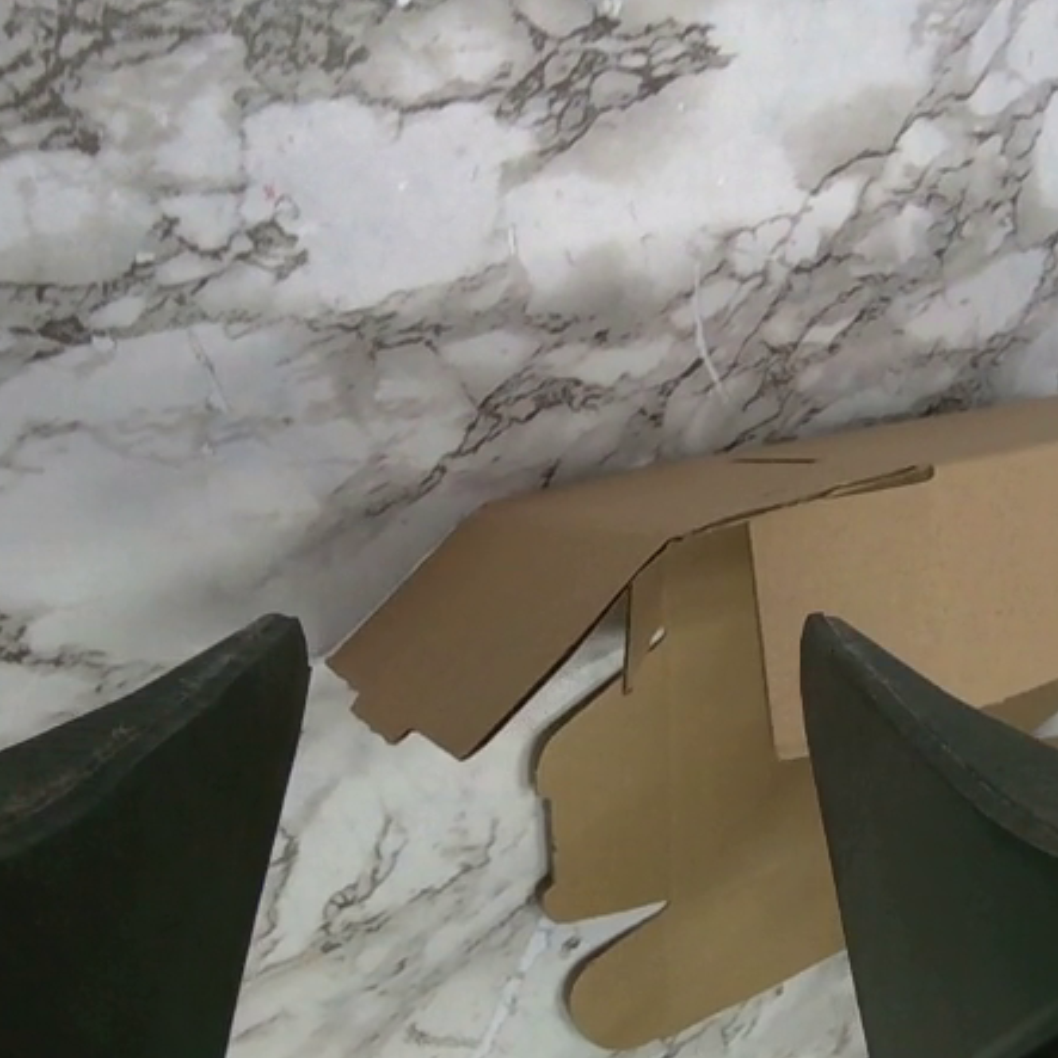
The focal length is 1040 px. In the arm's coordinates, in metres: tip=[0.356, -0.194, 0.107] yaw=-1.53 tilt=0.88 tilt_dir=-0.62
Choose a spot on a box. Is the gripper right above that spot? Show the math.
Box: at (980, 531)
Where the gripper would land: (307, 521)
Offset right in the picture ≈ 0.097 m
Offset up in the picture ≈ 0.003 m
Picture right, in the arm's axes = (cos(yaw), sin(yaw)) = (cos(-1.53), sin(-1.53)) = (0.041, -0.999)
Picture up, in the arm's axes = (-sin(yaw), cos(yaw)) = (0.999, 0.041)
Move = offset right × picture right + offset up × picture up = 0.097 × (0.041, -0.999) + 0.003 × (0.999, 0.041) = (0.007, -0.097) m
New position = tip + move = (0.356, -0.194) + (0.007, -0.097) = (0.363, -0.291) m
Length of the move = √(0.007² + (-0.097)²) = 0.097 m
Lined up (within 0.02 m)? 0.097 ≥ 0.02, so no
